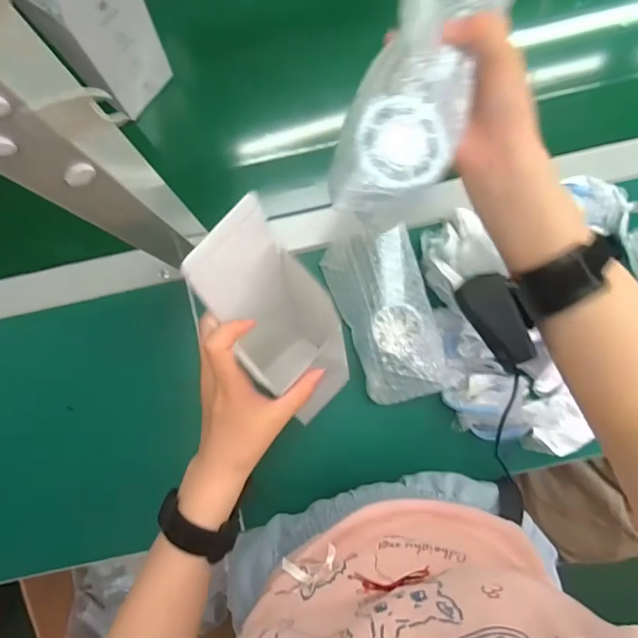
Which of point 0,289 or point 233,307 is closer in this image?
point 233,307

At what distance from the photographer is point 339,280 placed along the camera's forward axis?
1.672 ft

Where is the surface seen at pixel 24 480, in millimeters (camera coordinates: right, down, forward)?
(-343, 190, 512)

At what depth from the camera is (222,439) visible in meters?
0.327

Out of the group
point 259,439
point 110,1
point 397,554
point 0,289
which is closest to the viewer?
point 397,554

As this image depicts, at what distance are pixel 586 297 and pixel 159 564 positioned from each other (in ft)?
1.139

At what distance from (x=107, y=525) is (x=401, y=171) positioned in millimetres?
543

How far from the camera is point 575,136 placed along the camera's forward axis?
73.9 cm

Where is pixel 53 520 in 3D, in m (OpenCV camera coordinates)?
(-0.313, 0.239, 0.517)

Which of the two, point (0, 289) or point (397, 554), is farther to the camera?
point (0, 289)

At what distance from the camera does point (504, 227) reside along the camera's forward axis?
1.078 feet

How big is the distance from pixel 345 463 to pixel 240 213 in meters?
0.328

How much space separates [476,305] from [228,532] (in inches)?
9.87

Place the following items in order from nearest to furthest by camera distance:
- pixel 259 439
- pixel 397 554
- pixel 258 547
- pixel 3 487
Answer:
pixel 397 554, pixel 259 439, pixel 258 547, pixel 3 487

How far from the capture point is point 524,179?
0.316 meters

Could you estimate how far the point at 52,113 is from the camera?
16.0 cm

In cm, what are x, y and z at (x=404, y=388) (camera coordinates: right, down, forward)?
(8.5, 7.2, 46.8)

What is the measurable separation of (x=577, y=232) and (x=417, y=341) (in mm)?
187

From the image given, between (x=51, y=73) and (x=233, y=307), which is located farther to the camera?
(x=233, y=307)

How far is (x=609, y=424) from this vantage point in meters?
0.314

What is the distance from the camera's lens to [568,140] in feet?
2.454

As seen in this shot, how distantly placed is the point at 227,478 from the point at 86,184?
0.721 feet

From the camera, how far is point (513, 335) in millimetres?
338
